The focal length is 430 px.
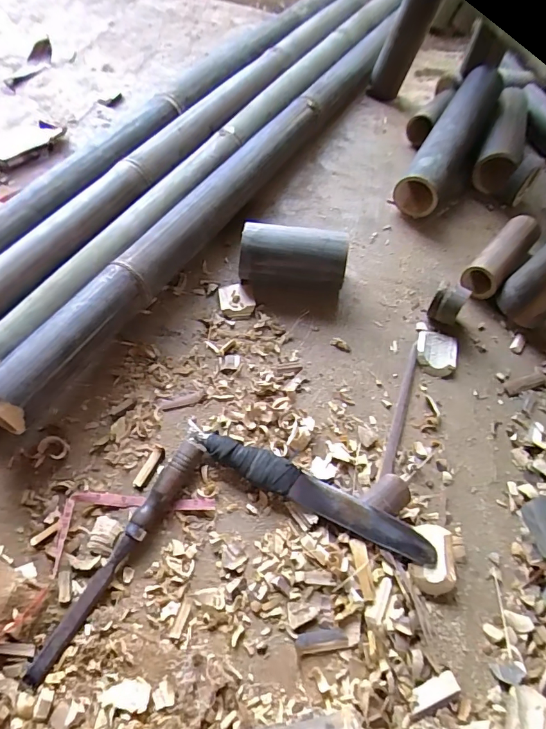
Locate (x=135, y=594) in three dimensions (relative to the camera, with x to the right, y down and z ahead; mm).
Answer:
(-131, 218, 403)

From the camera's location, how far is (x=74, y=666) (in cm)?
36.5

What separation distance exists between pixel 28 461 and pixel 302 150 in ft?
2.08

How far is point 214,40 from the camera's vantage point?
95.9 centimetres

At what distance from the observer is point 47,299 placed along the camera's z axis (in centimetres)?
48.9

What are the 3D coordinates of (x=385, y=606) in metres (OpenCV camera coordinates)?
(0.105, 0.226, 0.397)

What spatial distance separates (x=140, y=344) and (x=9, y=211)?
0.24 m

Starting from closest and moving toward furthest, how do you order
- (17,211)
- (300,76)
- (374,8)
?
1. (17,211)
2. (300,76)
3. (374,8)

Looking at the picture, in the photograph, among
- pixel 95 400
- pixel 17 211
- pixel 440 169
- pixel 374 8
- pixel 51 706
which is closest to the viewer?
pixel 51 706

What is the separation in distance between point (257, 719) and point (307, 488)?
197 mm

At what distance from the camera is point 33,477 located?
1.479ft

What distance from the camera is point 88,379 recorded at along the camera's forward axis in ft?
1.69

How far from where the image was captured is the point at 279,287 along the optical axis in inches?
22.76

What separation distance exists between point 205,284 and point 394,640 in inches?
18.42

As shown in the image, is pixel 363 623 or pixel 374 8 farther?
pixel 374 8

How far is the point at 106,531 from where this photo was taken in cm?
42.4

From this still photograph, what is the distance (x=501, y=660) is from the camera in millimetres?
390

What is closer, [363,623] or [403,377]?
[363,623]

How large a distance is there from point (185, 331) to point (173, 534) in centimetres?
25.0

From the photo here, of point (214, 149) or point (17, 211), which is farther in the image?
point (214, 149)

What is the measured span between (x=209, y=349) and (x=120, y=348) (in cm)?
11.1

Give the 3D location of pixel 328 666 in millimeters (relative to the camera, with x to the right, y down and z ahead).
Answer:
(50, 273, 384)

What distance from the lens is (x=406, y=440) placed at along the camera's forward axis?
494mm
